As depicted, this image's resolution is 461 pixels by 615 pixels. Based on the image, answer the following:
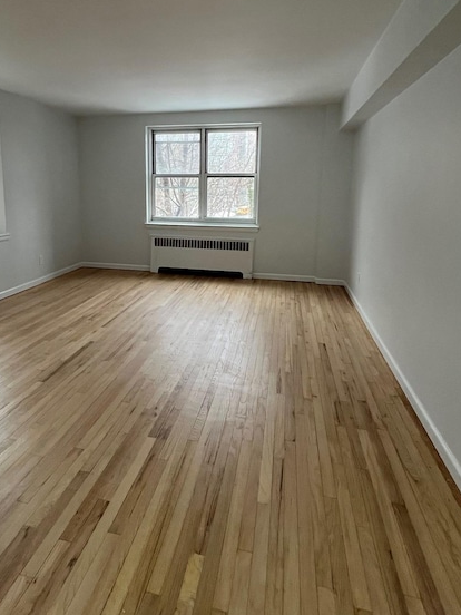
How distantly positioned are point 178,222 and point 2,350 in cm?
338

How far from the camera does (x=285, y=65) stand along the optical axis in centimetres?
303

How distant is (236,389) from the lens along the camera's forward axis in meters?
2.65

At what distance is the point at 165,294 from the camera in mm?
4713

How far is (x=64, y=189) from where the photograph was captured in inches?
203

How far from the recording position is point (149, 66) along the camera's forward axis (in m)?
2.91

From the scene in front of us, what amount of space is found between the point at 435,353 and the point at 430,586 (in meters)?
1.09

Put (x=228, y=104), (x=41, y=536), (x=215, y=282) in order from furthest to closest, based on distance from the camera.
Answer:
(x=215, y=282)
(x=228, y=104)
(x=41, y=536)

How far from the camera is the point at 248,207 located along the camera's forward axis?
549 centimetres

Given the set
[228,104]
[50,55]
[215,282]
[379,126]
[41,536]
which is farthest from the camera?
[215,282]

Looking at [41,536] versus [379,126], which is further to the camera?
[379,126]

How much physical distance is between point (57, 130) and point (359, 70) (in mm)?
4064

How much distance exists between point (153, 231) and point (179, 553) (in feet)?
15.5

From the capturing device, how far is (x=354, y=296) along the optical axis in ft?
15.3

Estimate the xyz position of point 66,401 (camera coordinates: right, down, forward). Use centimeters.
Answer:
(-107, 57, 236)

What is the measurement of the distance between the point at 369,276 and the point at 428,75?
202 centimetres

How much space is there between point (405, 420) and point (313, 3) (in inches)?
99.4

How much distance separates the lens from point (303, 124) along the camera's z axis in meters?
4.88

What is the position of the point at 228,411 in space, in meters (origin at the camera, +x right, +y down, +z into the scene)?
(-0.04, 0.60, 2.41)

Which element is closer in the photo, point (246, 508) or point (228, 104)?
point (246, 508)

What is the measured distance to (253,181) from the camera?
5358mm

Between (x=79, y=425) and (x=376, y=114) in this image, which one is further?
(x=376, y=114)

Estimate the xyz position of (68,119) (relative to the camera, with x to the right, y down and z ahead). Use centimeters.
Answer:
(-252, -292, 497)
